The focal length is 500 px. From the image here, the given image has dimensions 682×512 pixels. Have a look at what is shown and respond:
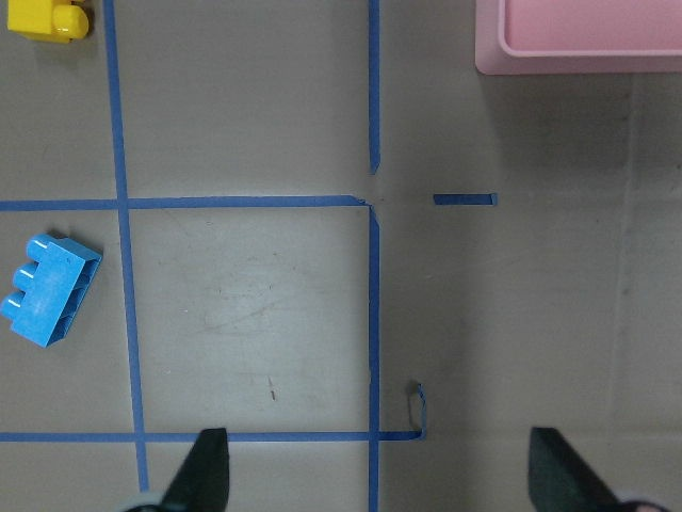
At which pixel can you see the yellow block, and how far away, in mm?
(43, 18), 426 mm

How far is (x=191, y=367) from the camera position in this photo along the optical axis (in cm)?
51.5

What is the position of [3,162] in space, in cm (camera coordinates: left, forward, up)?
(33.0, 47.4, 8.8)

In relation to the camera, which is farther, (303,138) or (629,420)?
(629,420)

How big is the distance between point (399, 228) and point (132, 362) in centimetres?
30.5

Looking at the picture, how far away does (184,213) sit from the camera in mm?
482

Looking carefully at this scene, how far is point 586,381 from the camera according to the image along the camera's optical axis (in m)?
0.515

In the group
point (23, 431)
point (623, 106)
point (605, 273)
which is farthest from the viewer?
point (23, 431)

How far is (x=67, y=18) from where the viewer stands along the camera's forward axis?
42.9 cm

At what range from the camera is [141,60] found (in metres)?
0.455

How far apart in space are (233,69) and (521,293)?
0.348 meters

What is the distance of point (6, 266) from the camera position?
0.495 m

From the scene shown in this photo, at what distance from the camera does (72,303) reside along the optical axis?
1.619 feet

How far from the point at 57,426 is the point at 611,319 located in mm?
588

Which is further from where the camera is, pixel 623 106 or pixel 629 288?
pixel 629 288

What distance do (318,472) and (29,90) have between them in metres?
0.474

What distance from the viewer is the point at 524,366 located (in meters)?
0.512

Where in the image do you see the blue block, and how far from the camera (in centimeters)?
(48, 290), 46.6 centimeters

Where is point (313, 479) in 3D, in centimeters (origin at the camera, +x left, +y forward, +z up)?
(3.9, 53.9, -24.3)
